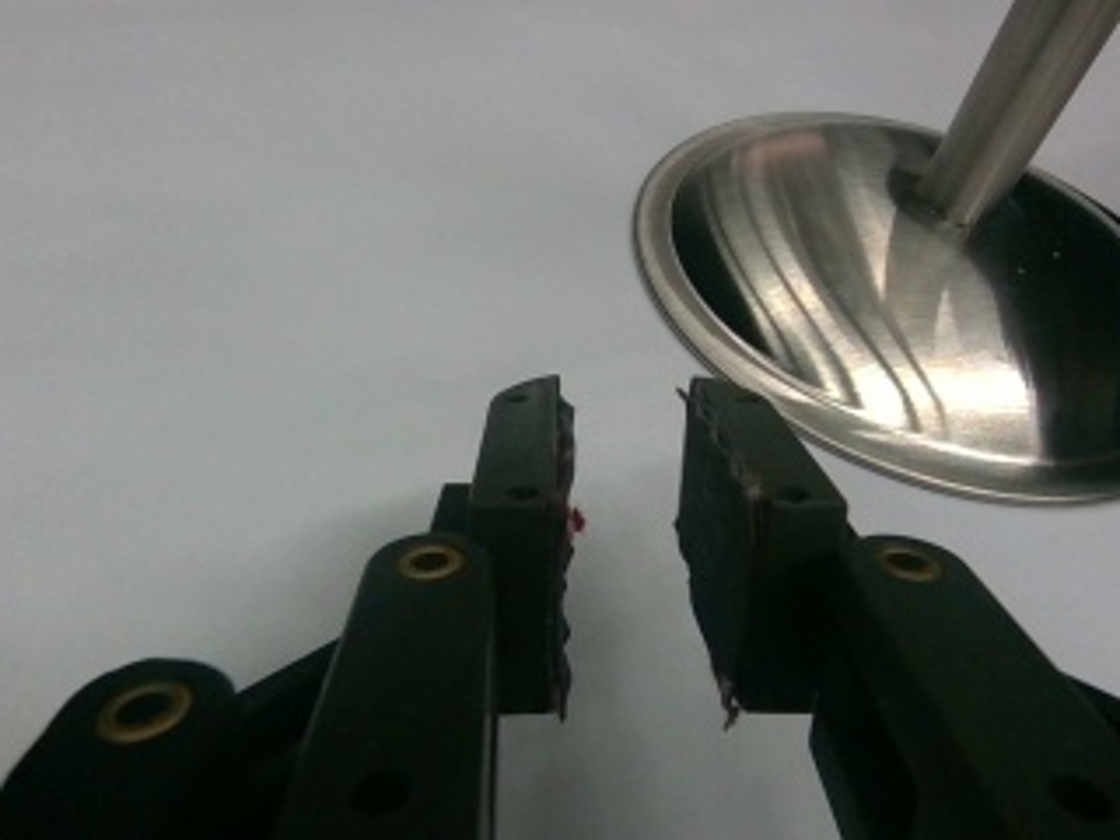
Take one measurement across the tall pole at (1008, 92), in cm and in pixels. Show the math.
Real size ≈ 1.9 cm
Edge pixels: (977, 72), (1053, 121)
Size in the image = sqrt((1053 - 977)^2 + (121 - 72)^2) = 90 px
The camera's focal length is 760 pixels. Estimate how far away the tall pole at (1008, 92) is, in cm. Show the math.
Distance from the camera = focal length * real size / size in the image = 760 * 1.9 / 90 = 16.0 cm
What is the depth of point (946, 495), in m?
0.148
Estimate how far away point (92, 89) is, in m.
0.214
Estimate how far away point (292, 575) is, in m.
0.125
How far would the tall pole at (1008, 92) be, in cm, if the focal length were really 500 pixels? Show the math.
Distance from the camera = focal length * real size / size in the image = 500 * 1.9 / 90 = 10.6 cm
